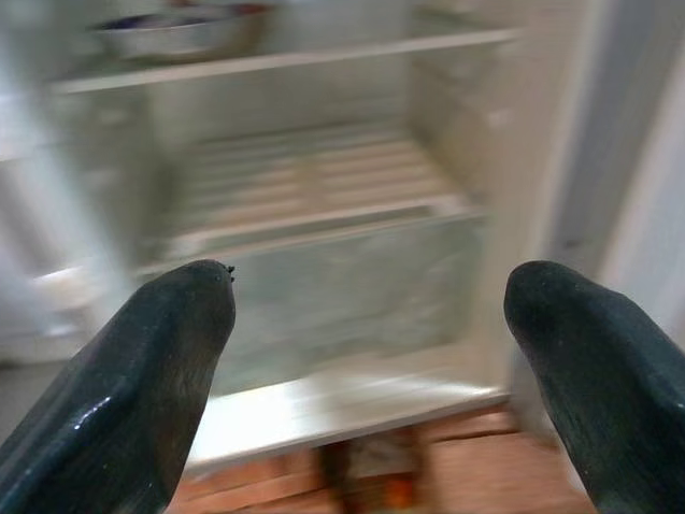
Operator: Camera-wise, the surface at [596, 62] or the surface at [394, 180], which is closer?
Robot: The surface at [596, 62] is nearer the lens.
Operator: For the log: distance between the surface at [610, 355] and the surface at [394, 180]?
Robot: Best guess: 44.1 cm.
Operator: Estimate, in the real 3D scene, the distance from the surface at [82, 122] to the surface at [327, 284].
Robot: That's roughly 28.2 cm.
